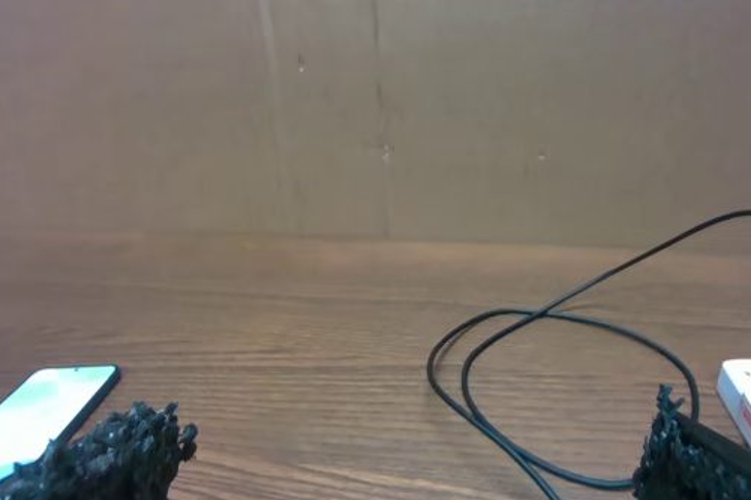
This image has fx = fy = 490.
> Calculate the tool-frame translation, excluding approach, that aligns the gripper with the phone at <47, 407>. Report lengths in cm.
Left 28.6 centimeters, down 19.2 centimeters.
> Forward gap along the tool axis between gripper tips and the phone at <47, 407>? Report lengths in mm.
216 millimeters.
